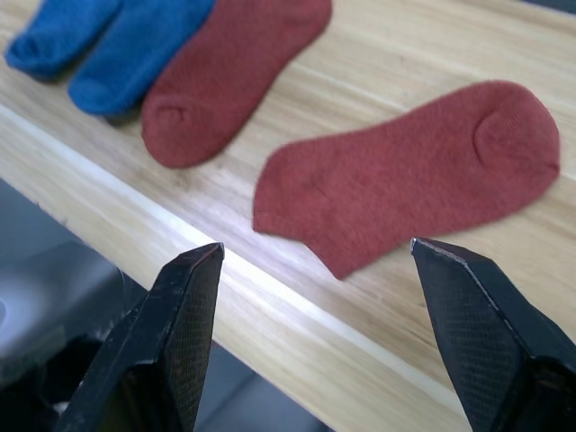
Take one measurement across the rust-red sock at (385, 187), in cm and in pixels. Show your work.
Physical span ≈ 18.4 cm
Edge pixels: (257, 230), (557, 130)
Span in pixels = √((557 - 257)² + (230 - 130)²) = 316 px
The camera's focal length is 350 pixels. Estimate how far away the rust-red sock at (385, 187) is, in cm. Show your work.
Depth = focal length · physical span / span in pixels = 350 · 18.4 / 316 = 20.4 cm
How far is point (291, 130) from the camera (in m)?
0.244
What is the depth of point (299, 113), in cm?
24.7
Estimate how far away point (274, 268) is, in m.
0.220
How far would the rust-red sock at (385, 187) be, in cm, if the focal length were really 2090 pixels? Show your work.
Depth = focal length · physical span / span in pixels = 2090 · 18.4 / 316 = 121.7 cm
